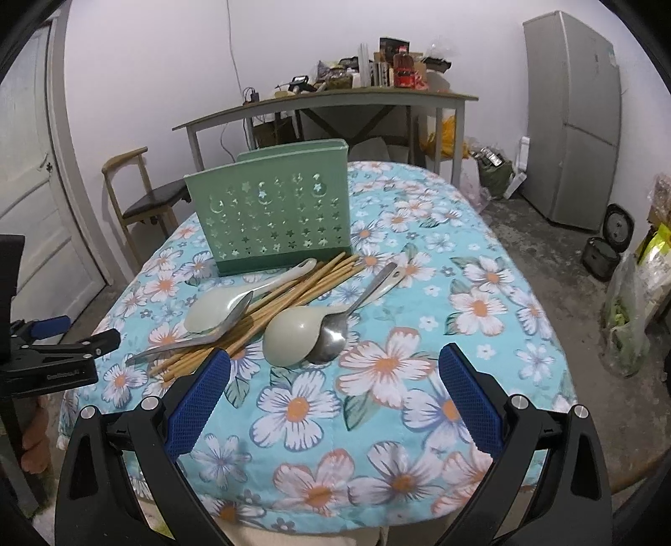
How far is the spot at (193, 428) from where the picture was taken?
about 6.8 cm
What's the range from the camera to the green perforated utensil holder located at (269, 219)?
about 28.0 cm
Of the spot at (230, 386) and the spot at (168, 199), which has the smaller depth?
the spot at (230, 386)
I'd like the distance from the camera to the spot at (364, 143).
about 129.5 cm
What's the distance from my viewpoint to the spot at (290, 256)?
about 31.3 cm
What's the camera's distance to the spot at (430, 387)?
about 17.5 cm
